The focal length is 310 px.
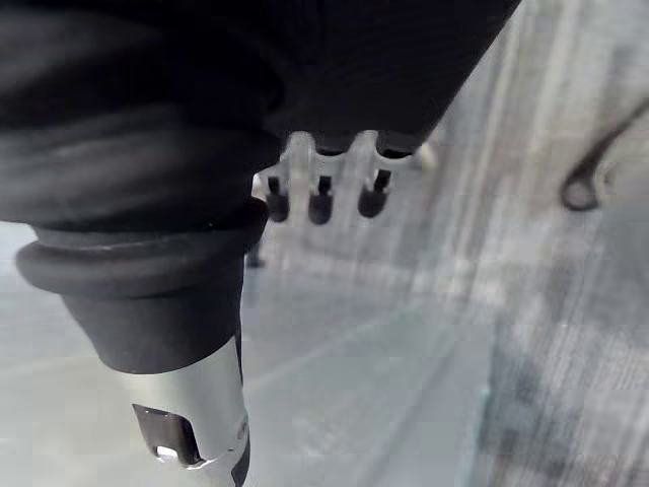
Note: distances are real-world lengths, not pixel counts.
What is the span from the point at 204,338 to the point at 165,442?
0.088 ft

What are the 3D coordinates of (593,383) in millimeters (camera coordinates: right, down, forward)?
(473, 216, 509)

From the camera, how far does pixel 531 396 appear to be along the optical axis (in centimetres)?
55.8

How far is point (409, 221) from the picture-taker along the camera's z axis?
646 millimetres

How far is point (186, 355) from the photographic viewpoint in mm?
62

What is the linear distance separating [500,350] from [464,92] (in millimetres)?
491

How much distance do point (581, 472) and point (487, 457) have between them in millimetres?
153

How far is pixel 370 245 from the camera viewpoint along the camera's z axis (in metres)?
0.698

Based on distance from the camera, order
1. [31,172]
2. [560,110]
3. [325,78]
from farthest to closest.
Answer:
1. [560,110]
2. [325,78]
3. [31,172]

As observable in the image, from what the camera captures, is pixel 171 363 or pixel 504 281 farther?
pixel 504 281

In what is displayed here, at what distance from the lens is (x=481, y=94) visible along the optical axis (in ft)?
1.840

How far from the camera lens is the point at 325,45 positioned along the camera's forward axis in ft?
0.183

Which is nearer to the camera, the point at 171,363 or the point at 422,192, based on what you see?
the point at 171,363

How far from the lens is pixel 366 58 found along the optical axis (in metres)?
0.060

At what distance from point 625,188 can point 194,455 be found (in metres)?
0.666

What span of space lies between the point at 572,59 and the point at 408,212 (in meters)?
0.358

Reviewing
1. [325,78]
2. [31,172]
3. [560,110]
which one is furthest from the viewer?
[560,110]

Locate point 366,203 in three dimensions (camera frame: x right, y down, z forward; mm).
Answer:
(34, -34, 200)

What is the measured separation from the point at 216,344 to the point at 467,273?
61.9 cm

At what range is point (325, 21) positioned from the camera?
5.1 centimetres

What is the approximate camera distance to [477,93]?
564 millimetres

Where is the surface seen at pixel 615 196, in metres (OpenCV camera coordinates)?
(0.475, -0.094, 0.476)

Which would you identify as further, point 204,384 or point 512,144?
point 512,144
